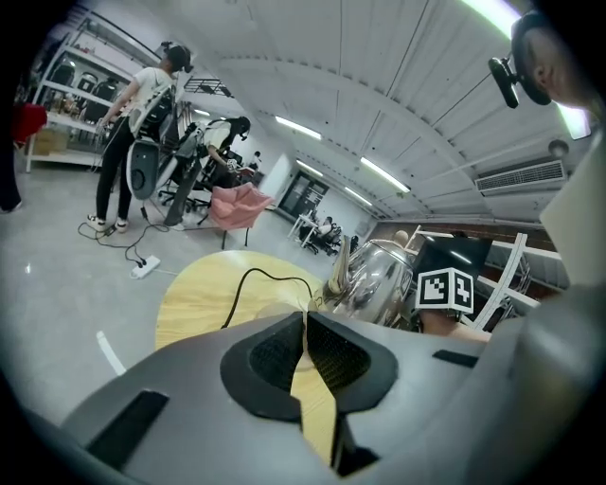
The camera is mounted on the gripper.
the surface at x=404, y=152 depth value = 2.086m
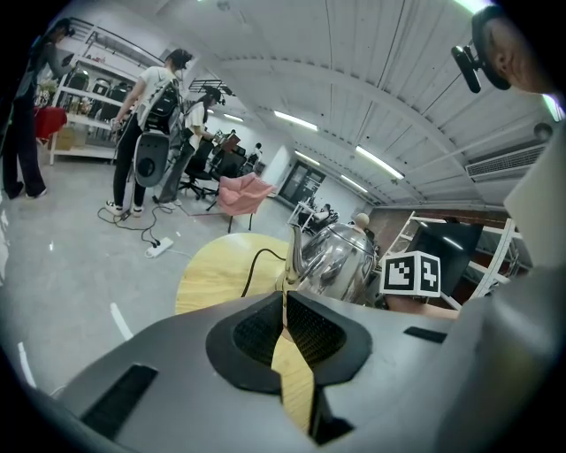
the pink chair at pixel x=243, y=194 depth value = 1.739m
